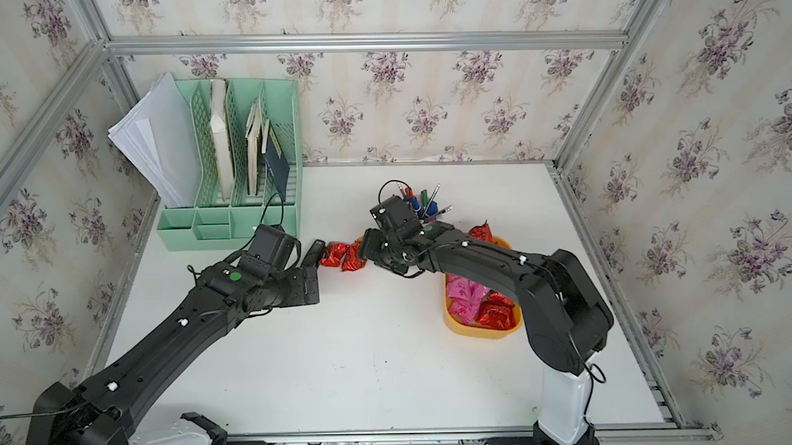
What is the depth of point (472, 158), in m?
1.275
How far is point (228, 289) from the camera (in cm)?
55.6
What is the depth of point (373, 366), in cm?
86.1
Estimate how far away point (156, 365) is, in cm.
45.7
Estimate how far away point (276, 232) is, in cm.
63.0
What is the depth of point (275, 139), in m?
1.111
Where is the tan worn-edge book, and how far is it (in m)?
(252, 134), 1.004 m
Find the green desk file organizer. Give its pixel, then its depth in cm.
(246, 138), 99.9 cm
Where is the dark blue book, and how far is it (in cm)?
(275, 157), 112.7 cm
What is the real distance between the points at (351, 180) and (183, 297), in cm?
77.3
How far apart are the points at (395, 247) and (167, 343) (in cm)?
43.0
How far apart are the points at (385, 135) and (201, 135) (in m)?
0.502
